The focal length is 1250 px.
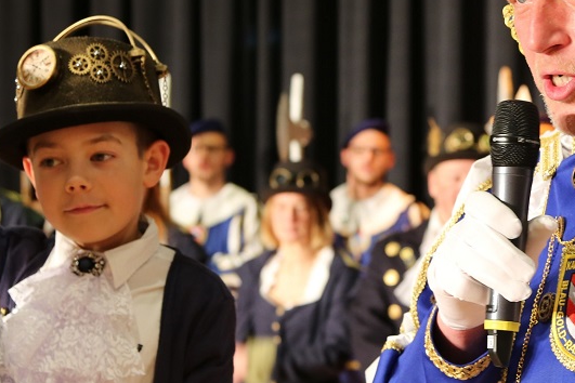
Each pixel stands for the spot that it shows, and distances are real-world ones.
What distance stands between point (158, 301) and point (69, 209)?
0.21m

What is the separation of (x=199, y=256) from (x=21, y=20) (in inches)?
91.9

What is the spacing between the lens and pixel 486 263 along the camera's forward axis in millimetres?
1376

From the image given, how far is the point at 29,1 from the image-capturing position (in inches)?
270

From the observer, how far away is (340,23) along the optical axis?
6.50 meters

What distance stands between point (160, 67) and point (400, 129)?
410cm

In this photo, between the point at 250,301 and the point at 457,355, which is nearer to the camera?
the point at 457,355

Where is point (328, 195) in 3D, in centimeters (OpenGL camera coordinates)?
(16, -1, -492)

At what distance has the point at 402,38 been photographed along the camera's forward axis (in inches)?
248

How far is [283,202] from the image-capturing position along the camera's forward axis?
4.86 metres

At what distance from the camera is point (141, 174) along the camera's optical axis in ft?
7.13

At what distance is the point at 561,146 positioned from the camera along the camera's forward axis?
1.69 m

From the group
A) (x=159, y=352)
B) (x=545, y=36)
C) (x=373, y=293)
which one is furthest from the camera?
(x=373, y=293)

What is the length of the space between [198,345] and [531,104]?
82 centimetres

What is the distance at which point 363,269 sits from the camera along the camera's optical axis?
4.71 meters

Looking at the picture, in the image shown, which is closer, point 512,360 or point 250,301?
point 512,360

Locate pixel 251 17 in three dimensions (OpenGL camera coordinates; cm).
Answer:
(-19, 95, -675)

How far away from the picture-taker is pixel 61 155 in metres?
2.09

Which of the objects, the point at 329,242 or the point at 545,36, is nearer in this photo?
the point at 545,36

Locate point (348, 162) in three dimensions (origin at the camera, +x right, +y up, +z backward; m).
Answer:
(0.28, 0.13, -5.73)

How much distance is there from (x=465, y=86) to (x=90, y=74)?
4298 millimetres

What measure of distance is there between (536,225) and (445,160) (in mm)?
3120

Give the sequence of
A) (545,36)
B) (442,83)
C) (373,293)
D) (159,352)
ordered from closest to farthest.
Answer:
(545,36)
(159,352)
(373,293)
(442,83)
